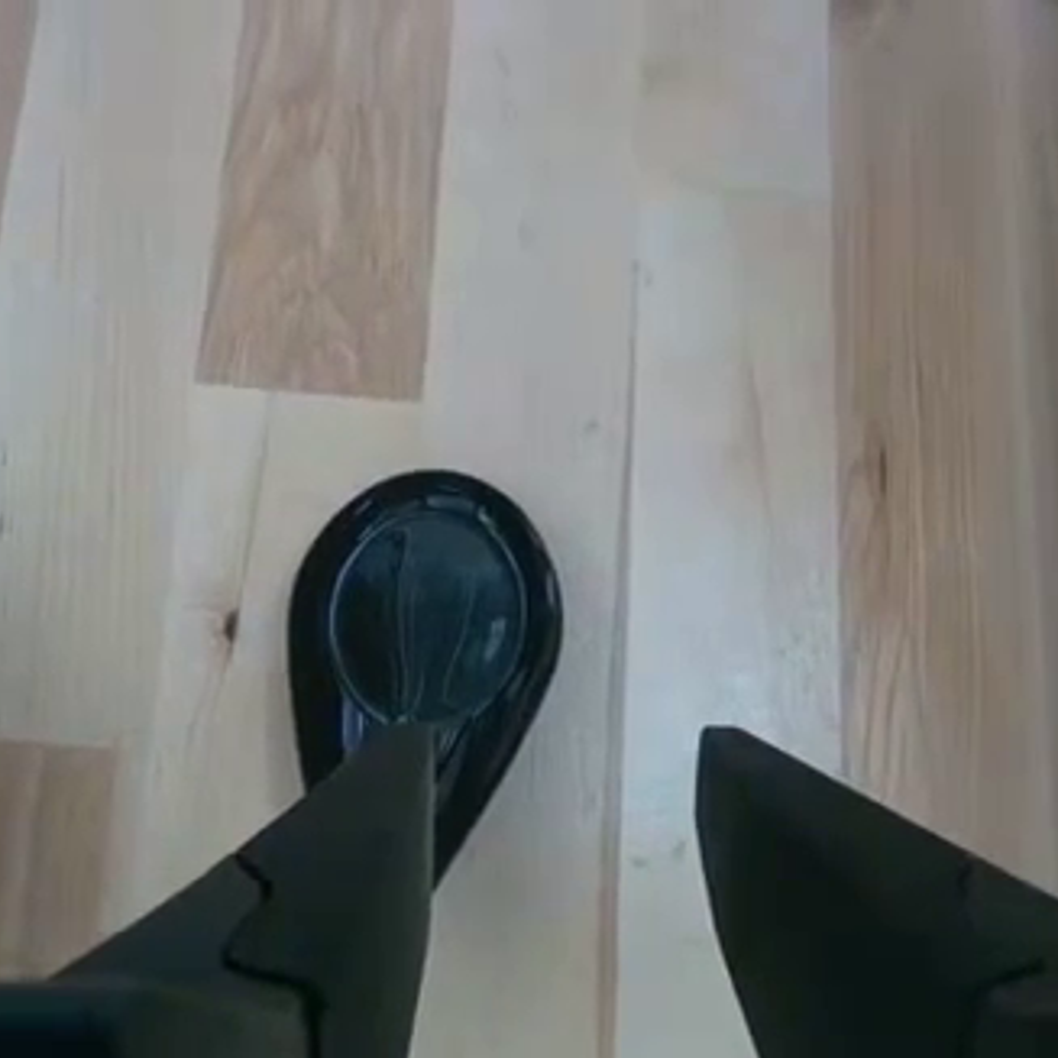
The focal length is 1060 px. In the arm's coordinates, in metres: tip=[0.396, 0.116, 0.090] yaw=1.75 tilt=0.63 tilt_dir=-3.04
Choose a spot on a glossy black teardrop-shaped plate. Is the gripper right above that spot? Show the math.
Glossy black teardrop-shaped plate: pixel (425, 651)
Going straight down, the gripper lands at: (500, 811)
Gap right in the picture ≈ -0.014 m
Gap up in the picture ≈ 0.028 m
Picture right, in the arm's axes = (cos(yaw), sin(yaw)) = (cos(1.75), sin(1.75)) = (-0.178, 0.984)
Picture up, in the arm's axes = (-sin(yaw), cos(yaw)) = (-0.984, -0.178)
Move = gap right * picture right + gap up * picture up = -0.014 * (-0.178, 0.984) + 0.028 * (-0.984, -0.178) = (-0.025, -0.019) m
New position = tip + move = (0.396, 0.116) + (-0.025, -0.019) = (0.371, 0.097) m
Distance to move = sqrt((-0.025)^2 + (-0.019)^2) = 0.031 m
Lined up (within 0.02 m)? 0.031 >= 0.02, so no
